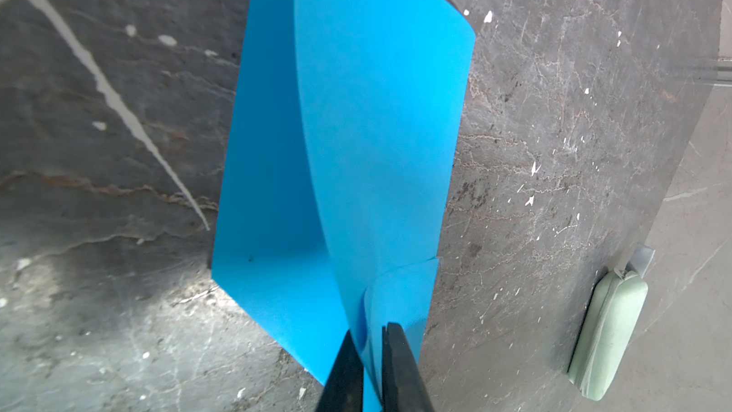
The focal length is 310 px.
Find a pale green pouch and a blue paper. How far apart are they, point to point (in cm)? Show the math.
Pale green pouch: at (618, 293), depth ≈ 39.1 cm
Blue paper: at (358, 51), depth ≈ 10.4 cm
Gap in the image plane ≈ 37.0 cm
Depth gap = 39.1 - 10.4 = 28.7 cm
Total distance = √(gap in the image plane² + depth gap²) = √(37.0² + 28.7²) = 46.8 cm
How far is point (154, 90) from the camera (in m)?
0.08
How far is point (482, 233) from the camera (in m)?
0.19
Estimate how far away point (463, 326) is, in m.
0.21
